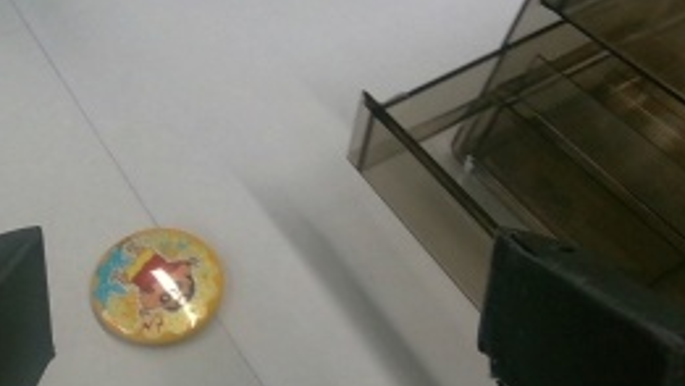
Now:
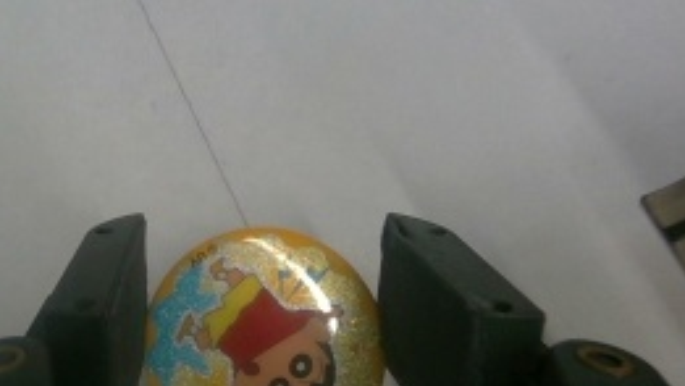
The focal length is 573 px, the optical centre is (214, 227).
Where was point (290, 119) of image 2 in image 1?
[176, 161]
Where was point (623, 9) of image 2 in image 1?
[374, 81]
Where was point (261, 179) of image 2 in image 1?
[160, 195]
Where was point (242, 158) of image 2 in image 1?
[148, 185]
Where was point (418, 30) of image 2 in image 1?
[251, 105]
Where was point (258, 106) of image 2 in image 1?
[156, 156]
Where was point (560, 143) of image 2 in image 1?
[341, 156]
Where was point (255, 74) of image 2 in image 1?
[153, 139]
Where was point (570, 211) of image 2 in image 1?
[350, 191]
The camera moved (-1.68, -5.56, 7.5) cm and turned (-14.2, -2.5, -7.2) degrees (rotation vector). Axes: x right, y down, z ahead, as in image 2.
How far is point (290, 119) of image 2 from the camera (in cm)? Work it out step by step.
Match in image 1: (176, 161)
Lens distortion: small
With the camera's turn undone = (176, 161) rotated by (14.2, 2.5, 7.2) degrees = (218, 7)
Parallax in y = 7 - 119 = -112 px
Pixels from centre = 7 - 227 = -220 px
Depth = (focal length × move down - pixels from centre × move ahead) / parallax = (573 × (-5.56) - (-220) × 7.5) / (-112) = (-3185.88 - (-1650)) / (-112) = -1535.88 / (-112) = 13.7 cm
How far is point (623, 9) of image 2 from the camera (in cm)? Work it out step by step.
Match in image 1: (374, 81)
Lens distortion: small
With the camera's turn undone = (374, 81) rotated by (14.2, 2.5, 7.2) degrees = (447, -61)
Parallax in x = 447 - 623 = -176 px
Pixels from centre = 447 - 214 = 233 px
Depth = (focal length × move right - pixels from centre × move ahead) / parallax = (573 × (-1.68) - 233 × 7.5) / (-176) = (-962.64 - 1747.5) / (-176) = -2710.14 / (-176) = 15.4 cm
